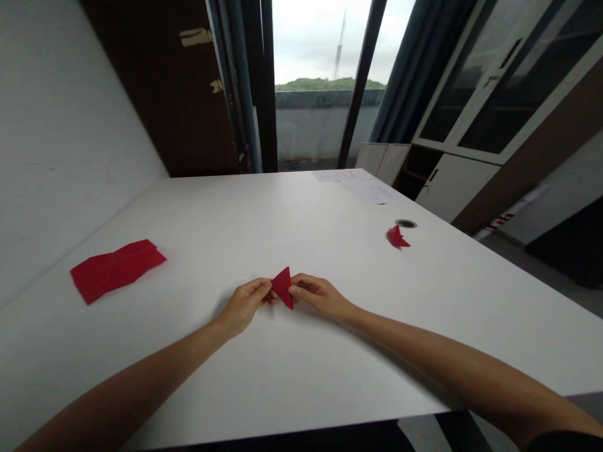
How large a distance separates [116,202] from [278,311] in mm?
828

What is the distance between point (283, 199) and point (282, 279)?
1.977 ft

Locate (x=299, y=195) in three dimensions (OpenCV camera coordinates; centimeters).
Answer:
(-1.1, -18.6, 90.3)

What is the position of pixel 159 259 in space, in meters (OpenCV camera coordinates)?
(-0.383, 0.121, 0.489)

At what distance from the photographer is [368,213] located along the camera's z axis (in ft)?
2.480

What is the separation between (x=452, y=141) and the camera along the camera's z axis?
1.515m

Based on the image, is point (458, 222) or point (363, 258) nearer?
point (363, 258)

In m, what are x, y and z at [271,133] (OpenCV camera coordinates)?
(-0.292, -1.180, 1.838)

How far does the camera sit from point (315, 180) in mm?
1032

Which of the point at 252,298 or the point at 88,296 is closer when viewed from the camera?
the point at 252,298

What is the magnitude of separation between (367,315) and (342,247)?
295 mm

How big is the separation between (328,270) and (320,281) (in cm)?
21.0

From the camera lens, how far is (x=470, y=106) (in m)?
1.356

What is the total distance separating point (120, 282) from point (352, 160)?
7.812 ft

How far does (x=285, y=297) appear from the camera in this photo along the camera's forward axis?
347 millimetres

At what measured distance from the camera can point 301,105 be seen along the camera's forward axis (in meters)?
1.880

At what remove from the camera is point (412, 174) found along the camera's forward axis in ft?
6.247

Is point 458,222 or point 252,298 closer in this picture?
point 252,298

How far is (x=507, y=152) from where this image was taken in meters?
1.249

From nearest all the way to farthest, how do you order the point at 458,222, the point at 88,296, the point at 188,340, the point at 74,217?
the point at 188,340
the point at 88,296
the point at 74,217
the point at 458,222

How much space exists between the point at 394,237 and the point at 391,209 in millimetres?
218

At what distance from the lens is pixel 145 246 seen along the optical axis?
1.742 feet

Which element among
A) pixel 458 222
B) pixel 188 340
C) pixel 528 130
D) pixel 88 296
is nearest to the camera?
pixel 188 340
